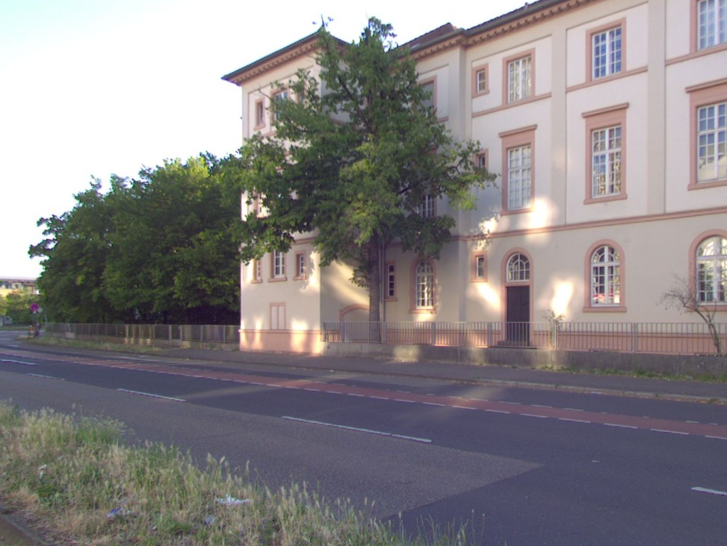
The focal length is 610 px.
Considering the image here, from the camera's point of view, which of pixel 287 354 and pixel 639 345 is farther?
pixel 287 354

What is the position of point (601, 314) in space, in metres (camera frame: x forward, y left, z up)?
(20.85, -8.29, -1.40)

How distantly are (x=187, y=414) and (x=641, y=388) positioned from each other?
9.78m

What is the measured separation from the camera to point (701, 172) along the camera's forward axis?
63.2 ft

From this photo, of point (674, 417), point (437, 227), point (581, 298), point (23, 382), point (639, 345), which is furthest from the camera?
point (437, 227)

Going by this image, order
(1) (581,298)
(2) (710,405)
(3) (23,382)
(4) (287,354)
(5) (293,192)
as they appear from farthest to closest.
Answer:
(4) (287,354)
(5) (293,192)
(1) (581,298)
(3) (23,382)
(2) (710,405)

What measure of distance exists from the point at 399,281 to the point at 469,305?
12.2ft

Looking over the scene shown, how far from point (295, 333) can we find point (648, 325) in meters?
14.0

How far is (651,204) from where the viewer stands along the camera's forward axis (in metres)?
19.9

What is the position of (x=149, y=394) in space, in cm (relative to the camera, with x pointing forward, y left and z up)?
(1312, 448, -249)

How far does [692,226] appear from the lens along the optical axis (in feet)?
62.1

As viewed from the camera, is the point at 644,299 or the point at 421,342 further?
the point at 421,342

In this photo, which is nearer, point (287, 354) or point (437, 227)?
point (437, 227)

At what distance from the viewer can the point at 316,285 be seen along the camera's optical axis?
2551 cm

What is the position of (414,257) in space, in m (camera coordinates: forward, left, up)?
(26.69, -2.26, 0.67)

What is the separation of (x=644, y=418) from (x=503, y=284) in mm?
14459

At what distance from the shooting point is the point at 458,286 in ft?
82.0

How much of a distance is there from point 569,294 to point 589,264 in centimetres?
128

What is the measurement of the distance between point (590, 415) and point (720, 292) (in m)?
11.4

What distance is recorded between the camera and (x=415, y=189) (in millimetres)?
23275

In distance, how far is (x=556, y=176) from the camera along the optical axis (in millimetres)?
22486

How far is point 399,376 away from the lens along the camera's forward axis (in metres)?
17.8

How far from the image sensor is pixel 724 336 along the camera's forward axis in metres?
17.9
